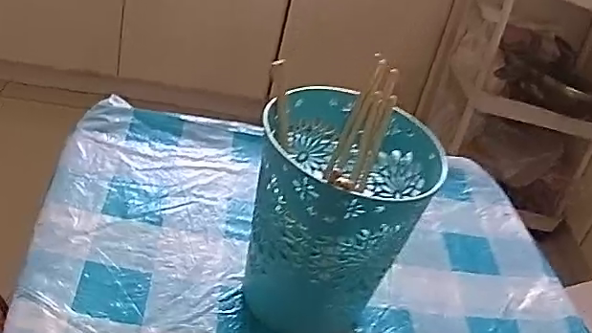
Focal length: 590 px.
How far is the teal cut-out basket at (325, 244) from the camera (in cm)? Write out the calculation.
Actual size ≈ 11.0 cm
Edges: (254, 206), (414, 226)
Size in the image = √((414 − 254)² + (226 − 206)²) = 161 px
Depth = focal length × actual size / size in the image = 590 × 11.0 / 161 = 40.3 cm
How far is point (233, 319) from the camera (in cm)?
45.3
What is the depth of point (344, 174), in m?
0.452
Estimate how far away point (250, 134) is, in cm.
64.9
